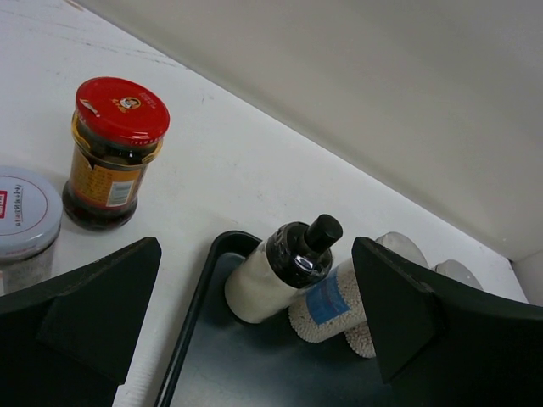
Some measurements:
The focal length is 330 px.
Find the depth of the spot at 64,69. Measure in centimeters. 41.7 cm.
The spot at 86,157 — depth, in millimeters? 245 mm.
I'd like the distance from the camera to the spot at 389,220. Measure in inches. 24.1 in.
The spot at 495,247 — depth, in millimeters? 804 mm.
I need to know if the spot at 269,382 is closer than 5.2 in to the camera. No.
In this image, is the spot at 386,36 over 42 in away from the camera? No.
